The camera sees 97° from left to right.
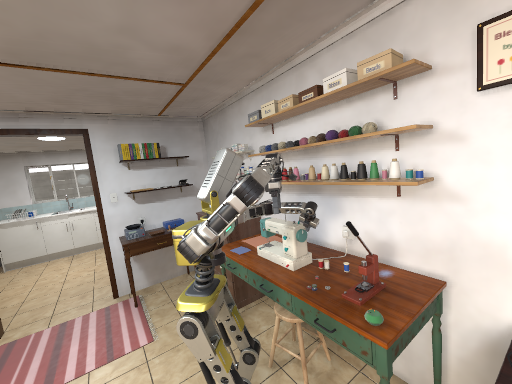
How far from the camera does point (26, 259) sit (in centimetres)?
438.6

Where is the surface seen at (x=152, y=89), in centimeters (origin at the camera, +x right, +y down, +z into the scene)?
(-95.6, -94.7, 210.1)

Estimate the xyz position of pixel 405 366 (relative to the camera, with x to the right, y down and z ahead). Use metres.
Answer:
(0.938, 1.095, 1.428)

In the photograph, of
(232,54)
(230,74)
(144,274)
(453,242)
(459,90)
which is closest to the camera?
(459,90)

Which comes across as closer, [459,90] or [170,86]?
[459,90]

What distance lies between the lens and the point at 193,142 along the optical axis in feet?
10.95

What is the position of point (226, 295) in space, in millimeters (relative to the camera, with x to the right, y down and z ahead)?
(-162, 567, 1247)

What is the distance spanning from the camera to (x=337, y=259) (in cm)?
155.7

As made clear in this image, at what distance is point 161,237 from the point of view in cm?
268.4

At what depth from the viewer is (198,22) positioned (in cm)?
123.0

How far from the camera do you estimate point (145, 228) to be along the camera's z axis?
3.01 metres

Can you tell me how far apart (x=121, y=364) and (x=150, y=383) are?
376mm

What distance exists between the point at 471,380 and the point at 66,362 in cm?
280.4

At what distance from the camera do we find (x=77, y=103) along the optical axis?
7.399 ft

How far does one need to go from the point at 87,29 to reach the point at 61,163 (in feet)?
16.86

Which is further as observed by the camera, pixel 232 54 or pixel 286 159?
pixel 286 159

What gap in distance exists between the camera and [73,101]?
2190 millimetres

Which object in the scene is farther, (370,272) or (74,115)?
(74,115)

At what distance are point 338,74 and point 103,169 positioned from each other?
273.5 cm

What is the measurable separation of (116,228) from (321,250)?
97.76 inches

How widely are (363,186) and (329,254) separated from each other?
1.789 ft

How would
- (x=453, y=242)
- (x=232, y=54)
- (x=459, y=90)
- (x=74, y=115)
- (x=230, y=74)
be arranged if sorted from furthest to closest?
(x=74, y=115) > (x=230, y=74) > (x=232, y=54) > (x=453, y=242) > (x=459, y=90)

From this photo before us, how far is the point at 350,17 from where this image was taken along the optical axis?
52.09 inches
